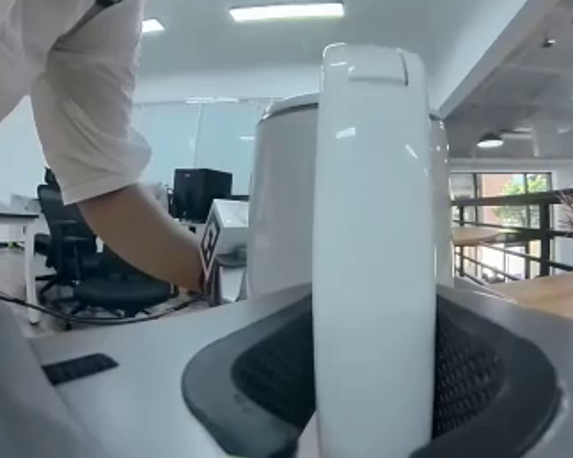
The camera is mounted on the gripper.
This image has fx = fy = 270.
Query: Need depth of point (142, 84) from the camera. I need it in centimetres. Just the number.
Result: 407.2
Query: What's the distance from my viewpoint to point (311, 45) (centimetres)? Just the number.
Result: 340.0
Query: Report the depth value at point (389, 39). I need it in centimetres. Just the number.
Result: 303.1
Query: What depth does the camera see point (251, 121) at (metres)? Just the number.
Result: 3.629
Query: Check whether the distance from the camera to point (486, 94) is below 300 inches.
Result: yes
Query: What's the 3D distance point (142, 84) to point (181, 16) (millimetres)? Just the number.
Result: 1323
